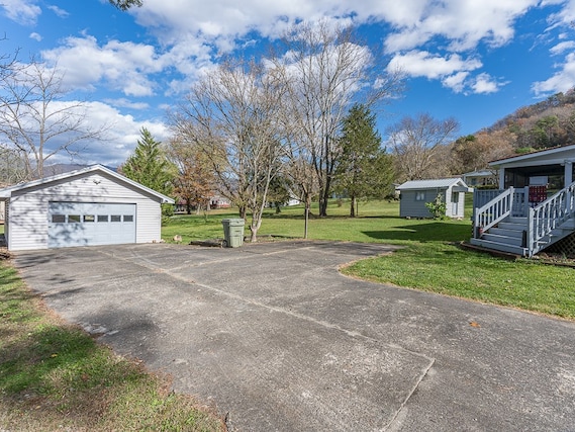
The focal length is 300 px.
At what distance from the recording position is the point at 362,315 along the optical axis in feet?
13.5

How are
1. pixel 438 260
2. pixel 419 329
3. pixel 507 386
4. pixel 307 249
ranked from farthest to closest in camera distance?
pixel 307 249 → pixel 438 260 → pixel 419 329 → pixel 507 386

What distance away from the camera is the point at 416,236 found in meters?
13.6

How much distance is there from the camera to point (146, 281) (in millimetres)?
6172

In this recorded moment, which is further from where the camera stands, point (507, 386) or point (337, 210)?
point (337, 210)

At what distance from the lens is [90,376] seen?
2635 millimetres

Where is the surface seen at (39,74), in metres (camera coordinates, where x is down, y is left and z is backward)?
(-6.96, 12.16, -14.53)

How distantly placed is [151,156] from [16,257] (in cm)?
1833

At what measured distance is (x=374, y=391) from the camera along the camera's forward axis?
2.41m

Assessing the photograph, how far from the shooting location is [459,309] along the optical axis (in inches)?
172

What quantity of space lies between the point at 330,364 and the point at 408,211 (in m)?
24.3

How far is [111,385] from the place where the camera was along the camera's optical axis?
2.49 metres

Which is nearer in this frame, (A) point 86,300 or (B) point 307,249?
(A) point 86,300

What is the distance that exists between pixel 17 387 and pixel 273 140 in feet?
40.9

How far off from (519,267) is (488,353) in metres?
4.95

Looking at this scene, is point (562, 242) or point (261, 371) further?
point (562, 242)

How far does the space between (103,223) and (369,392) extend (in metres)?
14.0

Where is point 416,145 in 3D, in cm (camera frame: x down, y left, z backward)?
(-1047, -1913, -4377)

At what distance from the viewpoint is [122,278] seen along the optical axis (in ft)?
21.3

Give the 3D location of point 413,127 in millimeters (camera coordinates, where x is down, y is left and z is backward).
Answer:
(-13063, -18762, -43960)

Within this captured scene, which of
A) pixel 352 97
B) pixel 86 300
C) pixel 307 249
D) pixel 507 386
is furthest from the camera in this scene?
pixel 352 97

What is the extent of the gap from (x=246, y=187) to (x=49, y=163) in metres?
12.9

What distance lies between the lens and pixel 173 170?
31.7 m
